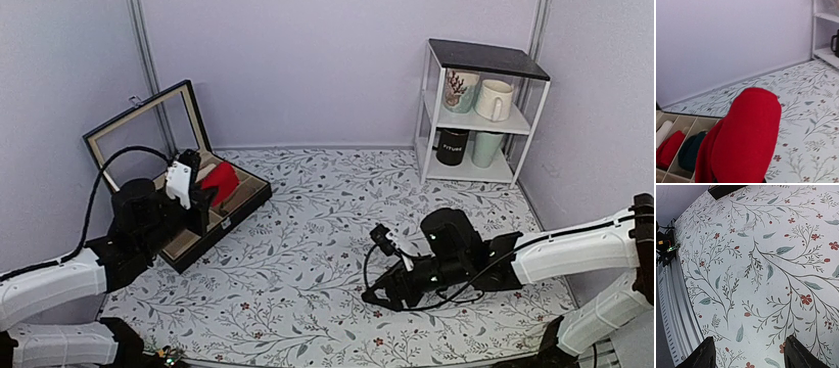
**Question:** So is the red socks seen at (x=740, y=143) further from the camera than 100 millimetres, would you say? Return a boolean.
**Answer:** False

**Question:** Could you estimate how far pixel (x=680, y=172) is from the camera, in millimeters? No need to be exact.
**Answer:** 294

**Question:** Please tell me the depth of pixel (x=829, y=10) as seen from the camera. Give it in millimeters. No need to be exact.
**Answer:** 582

